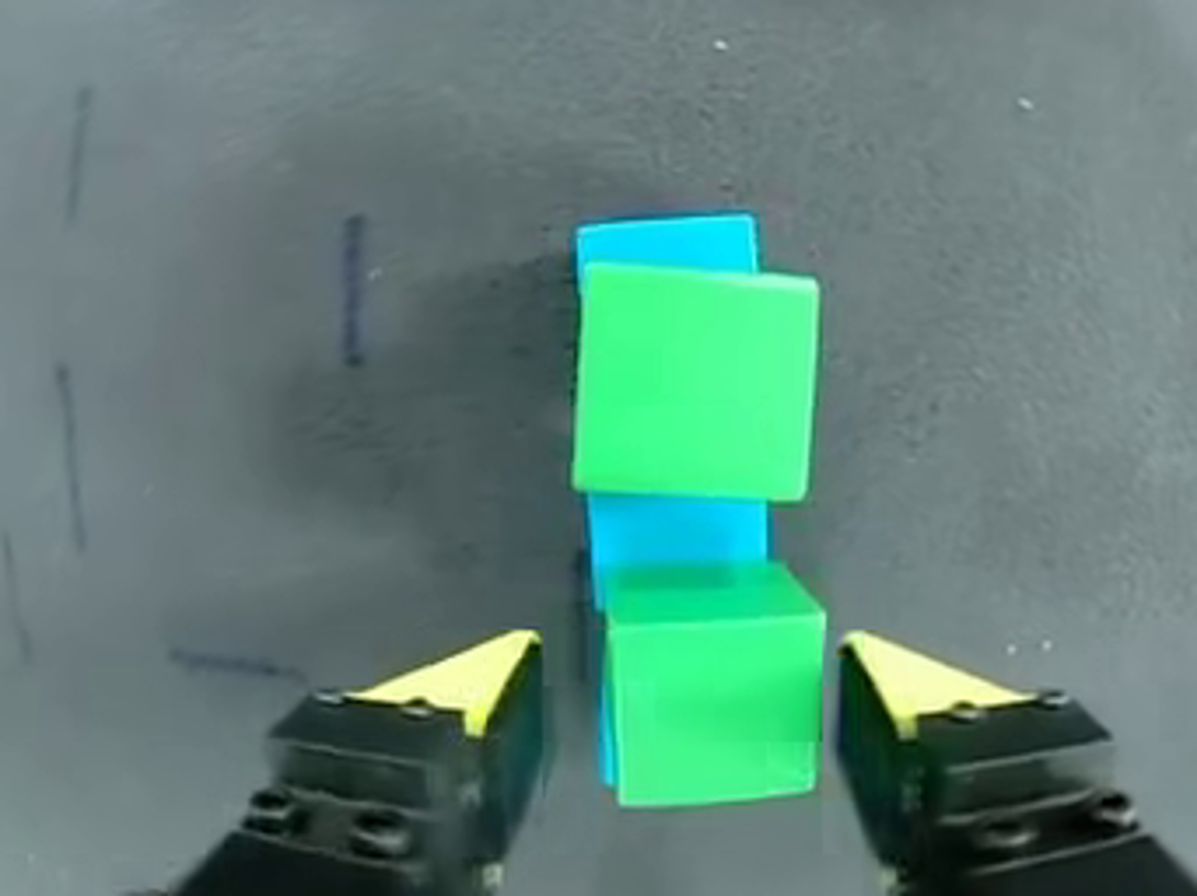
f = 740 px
depth to the green cube seen at column 698, row 365	93 millimetres
grip width for the green cube seen at column 698, row 365	30 millimetres
